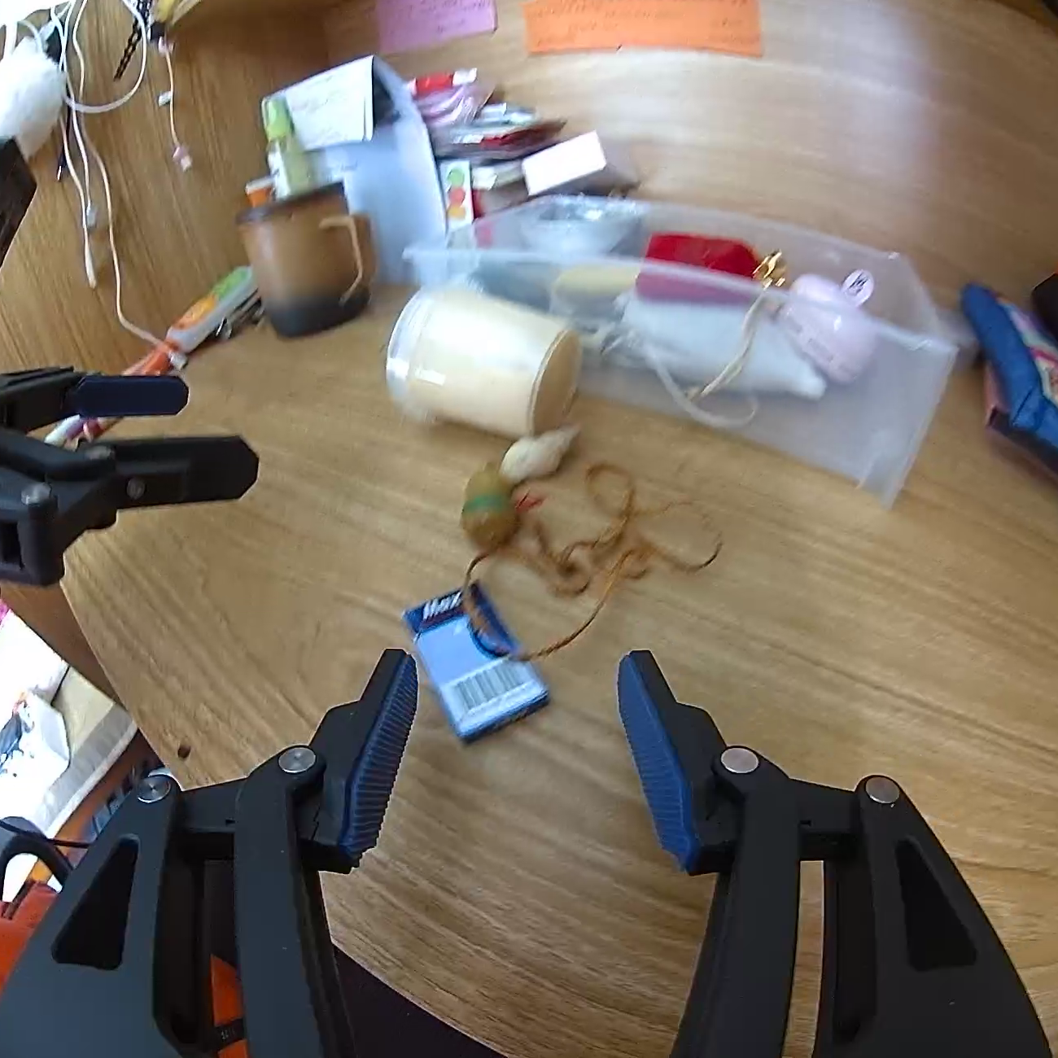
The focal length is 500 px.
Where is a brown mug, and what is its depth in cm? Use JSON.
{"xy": [311, 251], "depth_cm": 29.5}
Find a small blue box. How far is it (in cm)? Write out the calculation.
Location: (483, 688)
Endpoints: (430, 679), (515, 639)
Apparent span = √((515 - 430)² + (679 - 639)²) = 94 px
Real span ≈ 2.7 cm
Depth = focal length × real span / apparent span = 500 × 2.7 / 94 = 14.4 cm
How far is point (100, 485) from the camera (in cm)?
8.5
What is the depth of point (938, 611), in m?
0.14
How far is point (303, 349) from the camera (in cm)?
33.1
